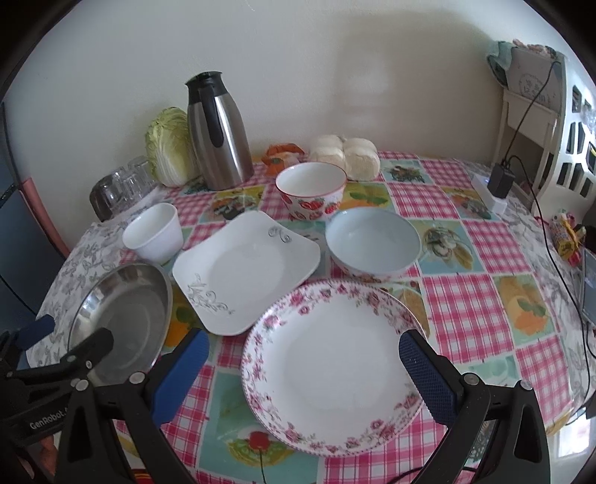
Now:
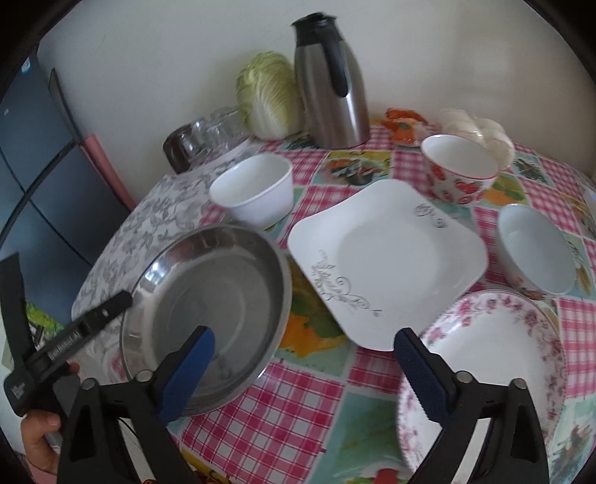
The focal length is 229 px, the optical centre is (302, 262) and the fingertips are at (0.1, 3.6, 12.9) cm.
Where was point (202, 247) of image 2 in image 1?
[119, 282]
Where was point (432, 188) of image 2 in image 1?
[289, 211]
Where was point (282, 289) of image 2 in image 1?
[167, 305]
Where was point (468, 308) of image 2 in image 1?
[302, 299]
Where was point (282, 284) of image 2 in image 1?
[167, 302]
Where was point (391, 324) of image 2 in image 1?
[239, 319]
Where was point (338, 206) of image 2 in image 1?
[209, 239]
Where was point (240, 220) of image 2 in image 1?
[143, 259]
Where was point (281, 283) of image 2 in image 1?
[167, 301]
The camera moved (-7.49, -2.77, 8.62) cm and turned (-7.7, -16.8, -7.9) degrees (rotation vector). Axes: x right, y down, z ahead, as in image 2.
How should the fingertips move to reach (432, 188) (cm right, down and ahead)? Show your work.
Match in image 1: (289, 211)
Lens distortion: too large to triangulate
Estimated depth ~ 25.9 cm
Right of the camera ~ 17.4 cm
Down from the camera ~ -9.9 cm
Offset = (right, down, depth) - fingertips = (17.4, -9.9, 25.9) - (0.1, 3.6, 12.9) = (17.3, -13.5, 13.0) cm
Between the fingers? no
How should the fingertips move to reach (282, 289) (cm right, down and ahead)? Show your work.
Match in image 1: (167, 305)
Lens distortion: too large to triangulate
Estimated depth ~ 20.5 cm
Right of the camera = (x - centre x) * depth / focal length = (282 - 302) * 20.5 / 229 = -1.8 cm
Down from the camera = (y - centre y) * depth / focal length = (289 - 262) * 20.5 / 229 = 2.4 cm
Offset = (right, down, depth) - fingertips = (-1.8, 2.4, 20.5) - (0.1, 3.6, 12.9) = (-1.9, -1.2, 7.6) cm
Between the fingers? no
